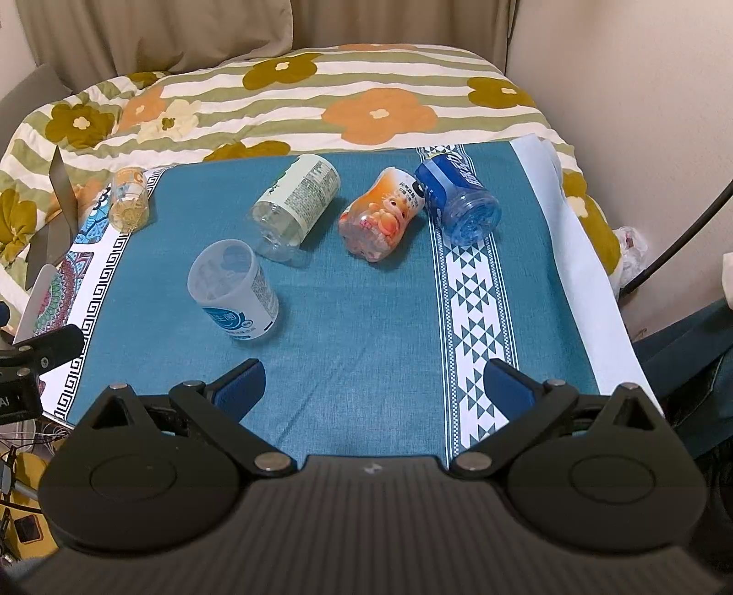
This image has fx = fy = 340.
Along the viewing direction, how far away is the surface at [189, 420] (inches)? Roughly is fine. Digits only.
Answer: 3
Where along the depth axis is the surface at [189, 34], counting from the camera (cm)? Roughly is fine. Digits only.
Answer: 102
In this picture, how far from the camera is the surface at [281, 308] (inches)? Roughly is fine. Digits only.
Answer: 13
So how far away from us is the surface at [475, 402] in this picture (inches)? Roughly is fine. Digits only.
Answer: 10
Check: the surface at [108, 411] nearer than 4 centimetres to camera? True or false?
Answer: False.
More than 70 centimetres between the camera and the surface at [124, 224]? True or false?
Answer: False.
